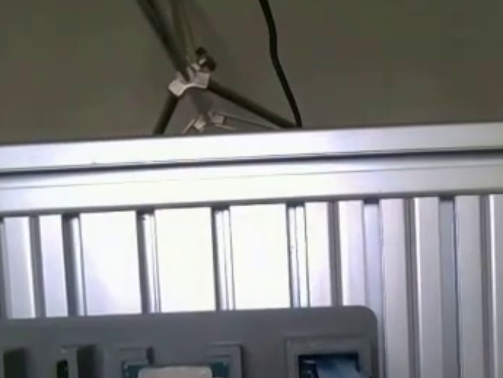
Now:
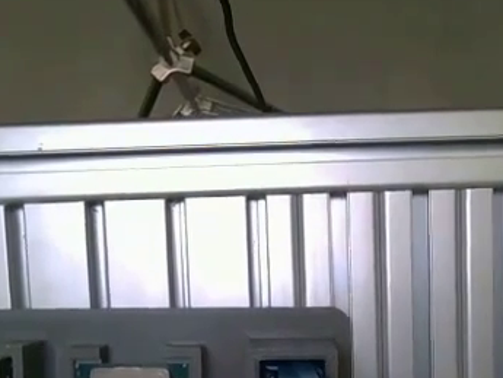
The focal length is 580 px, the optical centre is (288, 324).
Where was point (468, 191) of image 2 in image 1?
[492, 197]
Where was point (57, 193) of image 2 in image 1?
[111, 203]
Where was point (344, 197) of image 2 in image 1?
[377, 204]
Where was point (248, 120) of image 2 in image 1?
[286, 133]
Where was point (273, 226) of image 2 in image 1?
[311, 232]
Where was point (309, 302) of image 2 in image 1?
[345, 302]
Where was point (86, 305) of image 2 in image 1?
[137, 309]
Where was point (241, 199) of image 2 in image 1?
[281, 206]
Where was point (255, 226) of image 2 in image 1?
[295, 232]
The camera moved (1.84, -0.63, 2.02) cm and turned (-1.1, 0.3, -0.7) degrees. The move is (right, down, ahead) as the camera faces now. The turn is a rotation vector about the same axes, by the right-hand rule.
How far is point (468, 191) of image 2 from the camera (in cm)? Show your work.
In image 1: (492, 197)
Lens distortion: small
Without the rotation = (492, 197) rotated by (1.1, -0.3, 0.7) degrees = (491, 188)
Disparity in x = 491 − 468 = 23 px
Pixels from centre = 491 − 288 = 203 px
Depth = (focal length × move right − pixels from centre × move ahead) / disparity = (580 × 1.84 − 203 × 2.02) / 23 = (1067.2 − 410.06) / 23 = 657.14 / 23 = 28.6 cm
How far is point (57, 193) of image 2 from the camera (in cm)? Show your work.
In image 1: (111, 203)
Lens distortion: small
Without the rotation = (111, 203) rotated by (1.1, -0.3, 0.7) degrees = (108, 189)
Disparity in x = 108 − 57 = 51 px
Pixels from centre = 108 − 288 = -180 px
Depth = (focal length × move right − pixels from centre × move ahead) / disparity = (580 × 1.84 − (-180) × 2.02) / 51 = (1067.2 − (-363.6)) / 51 = 1430.8 / 51 = 28.1 cm
